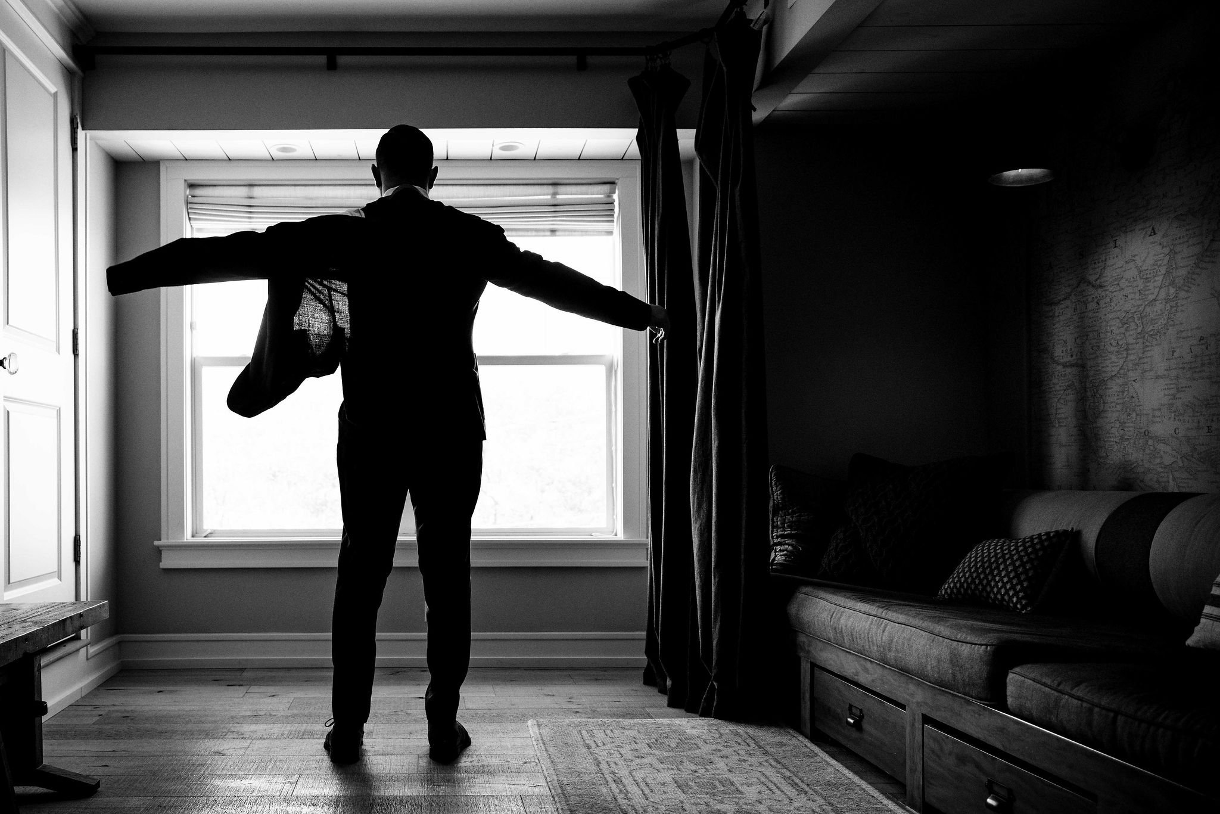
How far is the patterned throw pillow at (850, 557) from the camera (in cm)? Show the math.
Edge pixels: (850, 520), (851, 584)
True span ≈ 20.2 cm
Span in pixels = √((851 - 850)² + (584 - 520)²) = 64 px
Focal length ≈ 940 px
Distance from the camera = focal length · true span / span in pixels = 940 · 20.2 / 64 = 296.7 cm
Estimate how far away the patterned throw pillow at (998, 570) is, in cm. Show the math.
Edge pixels: (936, 597), (1075, 533)
True span ≈ 40.6 cm
Span in pixels = √((1075 - 936)² + (597 - 533)²) = 153 px
Distance from the camera = focal length · true span / span in pixels = 940 · 40.6 / 153 = 249.4 cm
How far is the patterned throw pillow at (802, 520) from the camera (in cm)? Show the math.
Edge pixels: (805, 472), (805, 576)
True span ≈ 36.1 cm
Span in pixels = 576 - 472 = 104 px
Distance from the camera = focal length · true span / span in pixels = 940 · 36.1 / 104 = 326.3 cm
